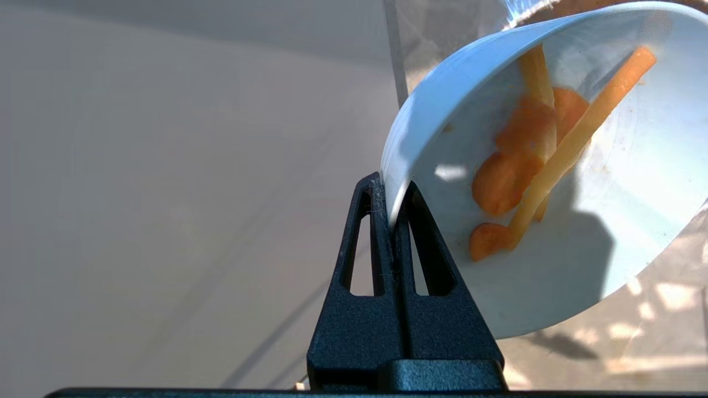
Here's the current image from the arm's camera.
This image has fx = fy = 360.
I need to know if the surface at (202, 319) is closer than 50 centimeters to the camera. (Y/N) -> Y
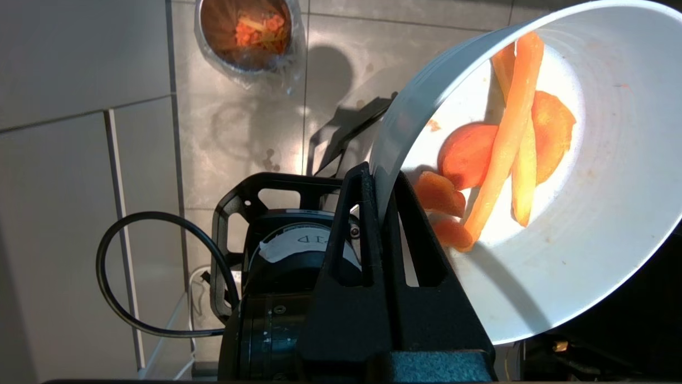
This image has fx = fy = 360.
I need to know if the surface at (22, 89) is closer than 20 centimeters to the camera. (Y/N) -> N
